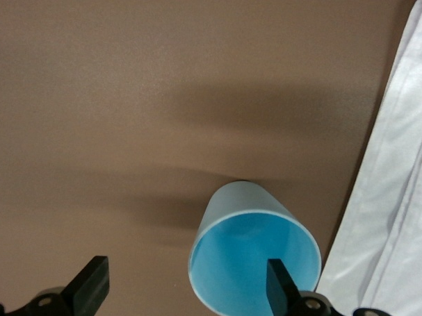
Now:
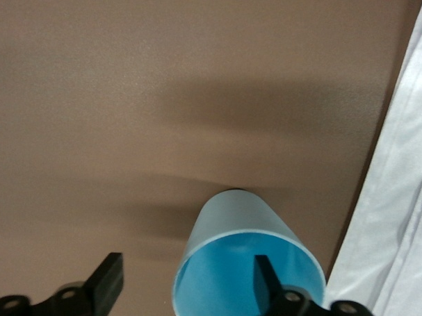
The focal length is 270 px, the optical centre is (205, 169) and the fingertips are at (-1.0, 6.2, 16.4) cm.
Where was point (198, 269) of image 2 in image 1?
[209, 251]
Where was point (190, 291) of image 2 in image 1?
[203, 270]
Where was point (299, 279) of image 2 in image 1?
[297, 260]
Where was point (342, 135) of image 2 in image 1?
[338, 133]
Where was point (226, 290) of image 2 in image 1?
[235, 271]
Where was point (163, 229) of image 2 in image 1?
[174, 216]
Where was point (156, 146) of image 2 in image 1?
[170, 141]
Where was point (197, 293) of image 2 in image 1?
[210, 272]
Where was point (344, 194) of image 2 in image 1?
[339, 185]
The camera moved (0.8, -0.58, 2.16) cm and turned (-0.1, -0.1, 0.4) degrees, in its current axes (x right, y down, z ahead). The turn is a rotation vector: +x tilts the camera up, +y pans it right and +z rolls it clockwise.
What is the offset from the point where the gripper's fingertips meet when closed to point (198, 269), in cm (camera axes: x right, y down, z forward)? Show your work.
In image 1: (209, 251)
Lens distortion: small
Without the rotation = (209, 251) rotated by (0.1, 0.1, -0.4) degrees = (210, 250)
Parallax in y = 250 - 269 = -19 px
Pixels from centre = 250 - 169 = 81 px
Depth = (focal length * move down - pixels from centre * move ahead) / parallax = (270 * (-0.58) - 81 * 2.16) / (-19) = (-156.6 - 174.96) / (-19) = -331.56 / (-19) = 17.5 cm
Right of the camera = (x - centre x) * depth / focal length = (198 - 205) * 17.5 / 270 = -0.5 cm
Down from the camera = (y - centre y) * depth / focal length = (269 - 169) * 17.5 / 270 = 6.5 cm
From the fingertips = (right, down, depth) - fingertips = (-0.5, 6.5, 17.5) - (-1.0, 6.2, 16.4) = (0.5, 0.3, 1.1) cm
Would closing now pinch that exact spot? maybe
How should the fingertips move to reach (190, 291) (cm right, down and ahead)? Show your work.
In image 1: (203, 270)
Lens distortion: small
Without the rotation = (203, 270) rotated by (0.1, 0.1, -0.4) degrees = (204, 269)
Parallax in y = 269 - 291 = -22 px
Pixels from centre = 269 - 169 = 100 px
Depth = (focal length * move down - pixels from centre * move ahead) / parallax = (270 * (-0.58) - 100 * 2.16) / (-22) = (-156.6 - 216) / (-22) = -372.6 / (-22) = 16.9 cm
Right of the camera = (x - centre x) * depth / focal length = (190 - 205) * 16.9 / 270 = -0.9 cm
Down from the camera = (y - centre y) * depth / focal length = (291 - 169) * 16.9 / 270 = 7.6 cm
From the fingertips = (right, down, depth) - fingertips = (-0.9, 7.6, 16.9) - (-1.0, 6.2, 16.4) = (0.1, 1.4, 0.5) cm
Would closing now pinch that exact spot? maybe
